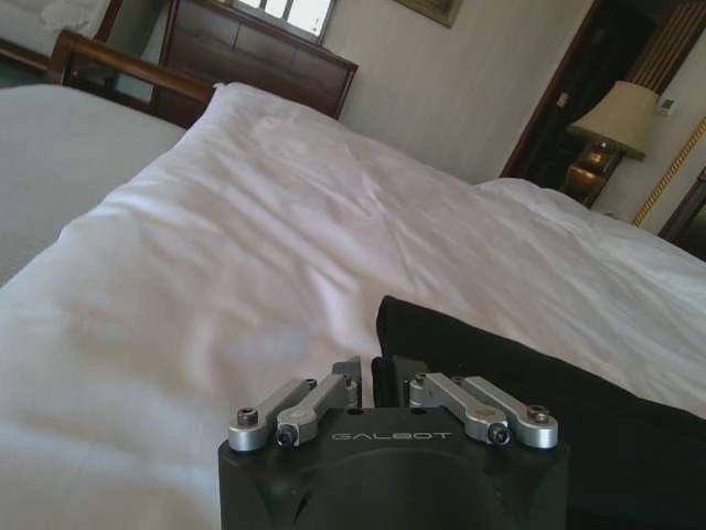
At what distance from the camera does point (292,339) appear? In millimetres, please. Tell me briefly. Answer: The depth is 276 mm.
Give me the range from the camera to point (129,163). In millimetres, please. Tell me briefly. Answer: About 915 mm.
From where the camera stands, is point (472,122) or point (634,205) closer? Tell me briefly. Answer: Going with point (634,205).
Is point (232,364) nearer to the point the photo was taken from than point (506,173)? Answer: Yes
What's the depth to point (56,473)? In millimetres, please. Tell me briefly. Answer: It's roughly 149 mm from the lens.
